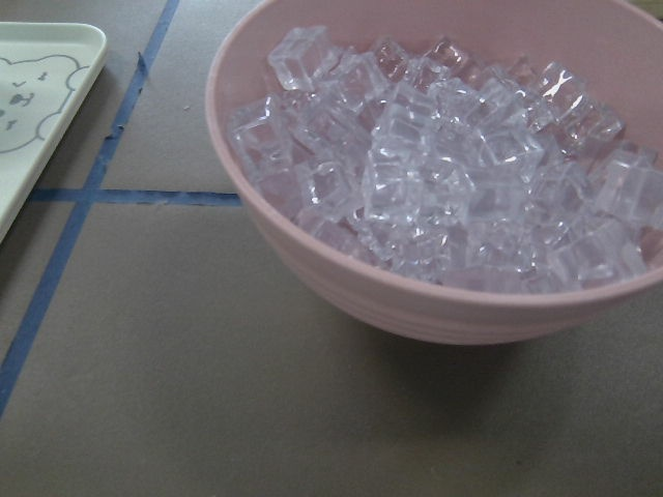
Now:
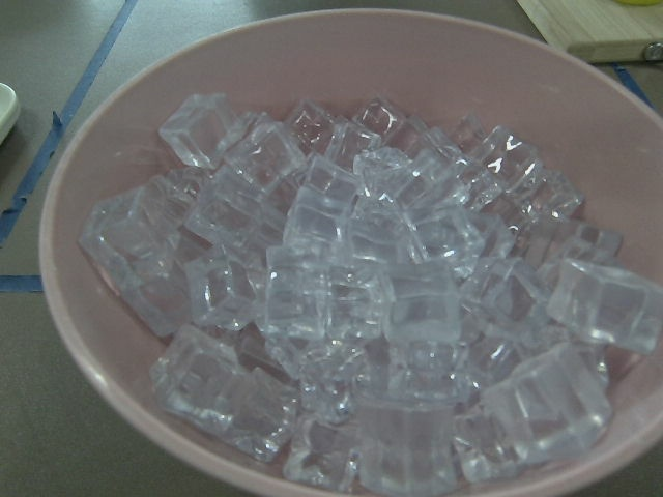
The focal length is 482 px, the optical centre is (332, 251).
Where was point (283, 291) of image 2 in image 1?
[381, 185]
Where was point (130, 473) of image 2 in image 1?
[242, 339]
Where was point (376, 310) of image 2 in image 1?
[454, 202]
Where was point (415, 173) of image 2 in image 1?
[481, 100]
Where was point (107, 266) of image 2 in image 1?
[243, 159]
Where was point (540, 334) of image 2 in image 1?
[588, 223]
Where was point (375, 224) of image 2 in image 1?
[449, 139]
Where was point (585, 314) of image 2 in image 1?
[626, 207]
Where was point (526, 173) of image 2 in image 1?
[574, 104]
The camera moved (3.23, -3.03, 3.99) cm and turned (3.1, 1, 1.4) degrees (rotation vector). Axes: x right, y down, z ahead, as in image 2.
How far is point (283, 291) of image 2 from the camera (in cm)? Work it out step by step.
Match in image 1: (381, 185)
Lens distortion: small
Corrected for the turn = (381, 185) rotated by (-3.1, -1, -1.4) degrees = (371, 210)
Parallax in x = 371 - 283 = 88 px
Pixels from centre = 371 - 332 = 39 px
Depth = (focal length * move right - pixels from centre * move ahead) / parallax = (482 * 3.23 - 39 * 3.99) / 88 = (1556.86 - 155.61) / 88 = 1401.25 / 88 = 15.9 cm
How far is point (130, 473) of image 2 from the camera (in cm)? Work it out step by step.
Match in image 1: (242, 339)
Lens distortion: small
Corrected for the turn = (242, 339) rotated by (-3.1, -1, -1.4) degrees = (235, 369)
Parallax in x = 235 - 130 = 105 px
Pixels from centre = 235 - 332 = -97 px
Depth = (focal length * move right - pixels from centre * move ahead) / parallax = (482 * 3.23 - (-97) * 3.99) / 105 = (1556.86 - (-387.03)) / 105 = 1943.89 / 105 = 18.5 cm
